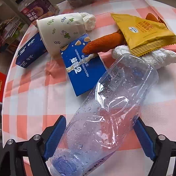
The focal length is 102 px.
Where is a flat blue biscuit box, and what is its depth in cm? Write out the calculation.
Location: (83, 67)
Endpoints: (67, 72), (98, 55)
Size in the image = √((98 - 67)² + (72 - 55)²) = 35 px
Actual size ≈ 5.2 cm
Distance from the camera = focal length × actual size / size in the image = 102 × 5.2 / 35 = 15.2 cm
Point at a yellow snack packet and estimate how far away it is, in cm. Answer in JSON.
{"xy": [144, 34], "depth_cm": 12.3}
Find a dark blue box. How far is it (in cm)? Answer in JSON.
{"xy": [31, 52], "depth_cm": 19.2}
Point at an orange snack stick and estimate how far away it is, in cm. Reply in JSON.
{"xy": [105, 44], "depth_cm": 13.3}
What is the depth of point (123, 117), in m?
0.089
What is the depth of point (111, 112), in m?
0.090
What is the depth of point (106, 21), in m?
0.188
